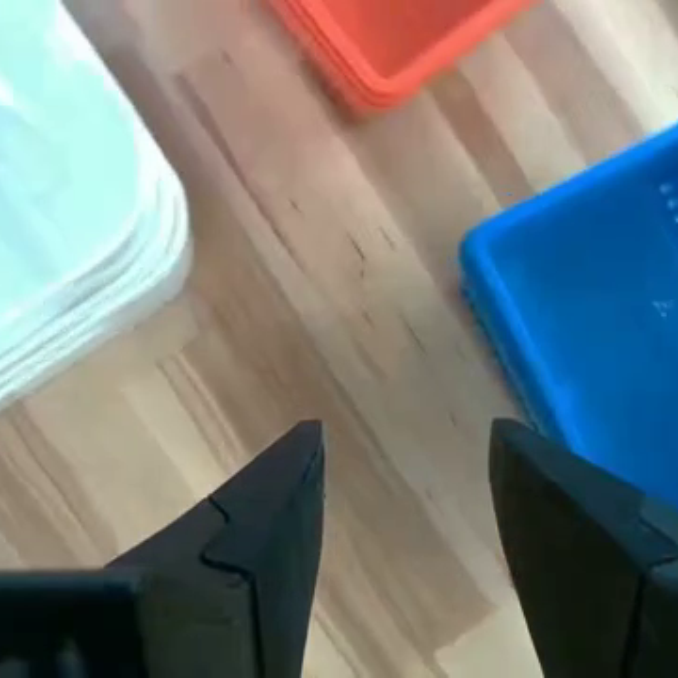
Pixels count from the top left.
Input: side-to-side offset of the blue basket located at (660,292) from fingertips
[A] 12.4 cm to the left
[B] 12.4 cm to the right
Output: [B]
Input: How far in front of the end effector tip, along its axis, is the orange basket located at (379,44)?
[A] 32.5 cm
[B] 19.7 cm
[C] 53.6 cm
[D] 88.4 cm
Output: [B]
Input: Can you confirm the jaws are lined up with the orange basket located at (379,44) to within 5 cm?
[A] Yes
[B] No
Output: [B]
Input: What's the distance from my viewpoint to the blue basket located at (660,292)?
[A] 26.9 cm
[B] 12.9 cm
Output: [A]
